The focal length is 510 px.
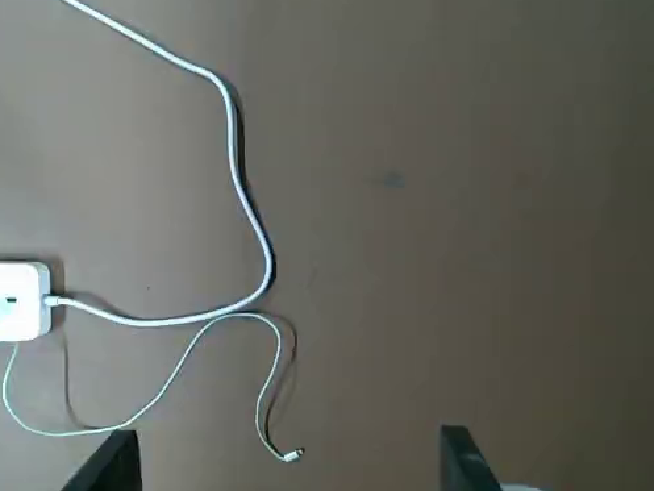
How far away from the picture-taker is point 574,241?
625 mm

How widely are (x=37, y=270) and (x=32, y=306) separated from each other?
0.040 metres

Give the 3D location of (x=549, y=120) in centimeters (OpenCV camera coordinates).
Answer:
(26.8, -15.0, 61.6)

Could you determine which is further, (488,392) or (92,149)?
(488,392)

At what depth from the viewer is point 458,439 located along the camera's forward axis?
127 mm

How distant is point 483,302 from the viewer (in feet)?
2.043

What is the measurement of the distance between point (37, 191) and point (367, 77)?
0.409 m

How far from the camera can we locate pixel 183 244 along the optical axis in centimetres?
60.1

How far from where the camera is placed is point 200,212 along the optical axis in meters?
0.600

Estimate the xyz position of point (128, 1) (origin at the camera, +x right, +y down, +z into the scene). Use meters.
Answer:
(-0.229, -0.280, 0.584)

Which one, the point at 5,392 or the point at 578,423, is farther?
the point at 578,423

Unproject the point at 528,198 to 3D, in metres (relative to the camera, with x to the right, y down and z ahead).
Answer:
(0.244, -0.057, 0.619)

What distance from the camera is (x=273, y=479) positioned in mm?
621

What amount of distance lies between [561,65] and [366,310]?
37.6 cm

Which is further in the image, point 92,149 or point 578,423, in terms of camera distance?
point 578,423

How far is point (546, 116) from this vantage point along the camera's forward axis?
2.020 feet

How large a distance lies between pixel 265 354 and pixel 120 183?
10.41 inches

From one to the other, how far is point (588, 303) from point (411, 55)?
1.222 feet

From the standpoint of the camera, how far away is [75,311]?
1.959 ft

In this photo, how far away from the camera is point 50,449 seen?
1.980 ft

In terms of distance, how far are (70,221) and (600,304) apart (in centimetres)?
64.9
